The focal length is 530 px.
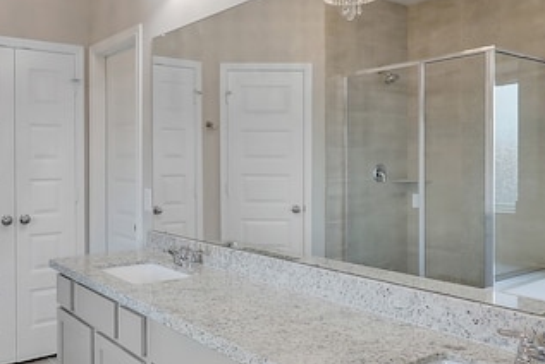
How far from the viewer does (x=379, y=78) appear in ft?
5.86

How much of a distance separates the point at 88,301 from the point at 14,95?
5.51ft

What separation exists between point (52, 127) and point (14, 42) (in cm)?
57

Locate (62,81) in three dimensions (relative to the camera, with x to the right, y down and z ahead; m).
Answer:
(-1.38, -0.66, 3.33)

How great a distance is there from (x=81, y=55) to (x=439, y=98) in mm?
2543

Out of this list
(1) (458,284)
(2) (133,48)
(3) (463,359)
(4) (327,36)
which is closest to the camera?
(3) (463,359)

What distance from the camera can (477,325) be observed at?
1.48 metres

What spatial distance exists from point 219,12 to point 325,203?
3.39ft

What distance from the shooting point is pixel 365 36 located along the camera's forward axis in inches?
71.6

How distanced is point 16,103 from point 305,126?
6.71 ft

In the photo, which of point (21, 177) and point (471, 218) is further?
point (21, 177)

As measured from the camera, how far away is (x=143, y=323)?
1781mm

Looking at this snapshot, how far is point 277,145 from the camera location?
2.16 meters

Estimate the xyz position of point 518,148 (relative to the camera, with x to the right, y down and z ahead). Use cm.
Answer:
(62, -8, 150)

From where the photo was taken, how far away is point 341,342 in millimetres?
1408

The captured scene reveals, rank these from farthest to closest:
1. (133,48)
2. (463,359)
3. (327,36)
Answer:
1. (133,48)
2. (327,36)
3. (463,359)

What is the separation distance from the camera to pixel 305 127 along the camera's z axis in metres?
2.05

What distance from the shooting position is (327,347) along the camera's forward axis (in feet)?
4.47

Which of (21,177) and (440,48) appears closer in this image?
(440,48)

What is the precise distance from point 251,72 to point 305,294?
3.12 ft

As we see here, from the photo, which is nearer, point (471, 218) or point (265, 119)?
point (471, 218)

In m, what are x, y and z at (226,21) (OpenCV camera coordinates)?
(-0.22, -0.71, 2.37)

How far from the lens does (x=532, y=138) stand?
1.48 m
